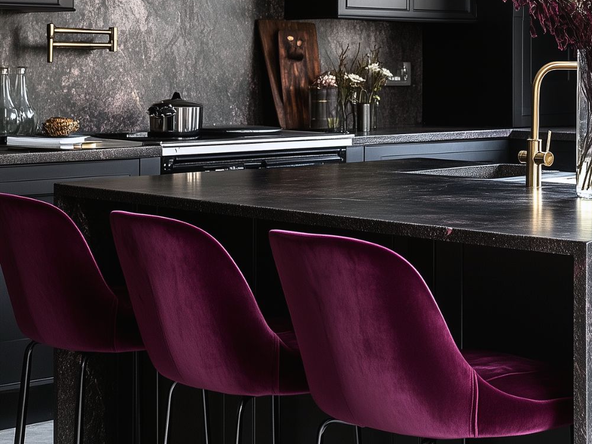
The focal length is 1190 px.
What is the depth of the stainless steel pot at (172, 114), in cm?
468.0
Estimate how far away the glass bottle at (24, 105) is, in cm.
459.0
